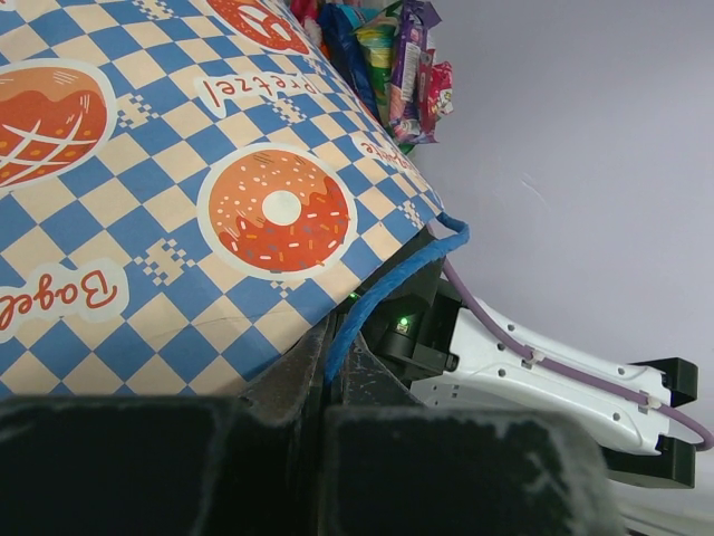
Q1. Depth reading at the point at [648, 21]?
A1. approx. 643 millimeters

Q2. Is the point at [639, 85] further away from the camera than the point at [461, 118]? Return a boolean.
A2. false

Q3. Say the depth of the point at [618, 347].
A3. approx. 710 millimeters

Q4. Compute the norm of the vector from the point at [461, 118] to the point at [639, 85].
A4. approx. 286 millimeters

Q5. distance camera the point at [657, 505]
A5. approx. 690 millimeters

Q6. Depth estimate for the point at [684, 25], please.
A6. approx. 619 millimeters

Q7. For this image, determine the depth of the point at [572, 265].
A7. approx. 734 millimeters

